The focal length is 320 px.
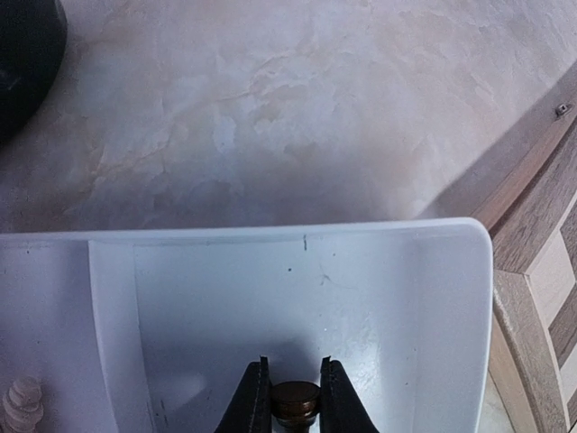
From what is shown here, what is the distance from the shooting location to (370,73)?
118mm

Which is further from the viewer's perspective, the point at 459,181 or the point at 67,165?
the point at 459,181

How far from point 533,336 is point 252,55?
15.6cm

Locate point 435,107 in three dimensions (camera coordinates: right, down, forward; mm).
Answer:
(63, -47, 123)

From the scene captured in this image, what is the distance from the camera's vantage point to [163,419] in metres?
0.089

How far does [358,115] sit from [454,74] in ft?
0.203

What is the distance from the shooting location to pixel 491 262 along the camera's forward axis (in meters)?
0.075

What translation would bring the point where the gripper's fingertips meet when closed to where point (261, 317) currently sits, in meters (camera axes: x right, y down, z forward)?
(-0.010, -0.019, 0.004)

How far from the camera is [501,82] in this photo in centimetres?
13.5

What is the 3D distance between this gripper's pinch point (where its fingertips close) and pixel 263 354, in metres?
0.012

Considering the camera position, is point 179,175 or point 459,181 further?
point 459,181

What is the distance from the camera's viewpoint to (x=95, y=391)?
8.5 centimetres

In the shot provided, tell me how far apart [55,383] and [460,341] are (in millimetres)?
139

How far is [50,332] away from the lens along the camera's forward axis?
0.274 ft

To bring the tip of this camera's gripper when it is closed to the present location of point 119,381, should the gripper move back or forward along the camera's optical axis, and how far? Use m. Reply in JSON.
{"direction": "back", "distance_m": 0.027}

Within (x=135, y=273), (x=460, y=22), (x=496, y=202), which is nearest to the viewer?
(x=135, y=273)

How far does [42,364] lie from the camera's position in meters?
0.081

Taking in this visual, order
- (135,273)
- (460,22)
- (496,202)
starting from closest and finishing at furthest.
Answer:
1. (135,273)
2. (496,202)
3. (460,22)

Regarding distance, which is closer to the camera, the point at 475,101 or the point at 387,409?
the point at 387,409

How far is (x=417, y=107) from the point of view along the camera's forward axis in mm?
121

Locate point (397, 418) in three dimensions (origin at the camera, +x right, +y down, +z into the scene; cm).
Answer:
(4.2, 7.9, 10.4)

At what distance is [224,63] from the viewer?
107 millimetres

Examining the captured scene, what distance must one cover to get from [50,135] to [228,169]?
0.070m

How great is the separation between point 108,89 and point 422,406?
0.551ft

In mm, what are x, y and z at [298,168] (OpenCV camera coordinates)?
(3, -17, 109)

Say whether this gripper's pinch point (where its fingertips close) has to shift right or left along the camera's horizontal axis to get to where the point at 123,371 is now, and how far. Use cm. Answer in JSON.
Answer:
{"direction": "left", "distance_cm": 4.7}

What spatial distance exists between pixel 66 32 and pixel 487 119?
0.626 feet
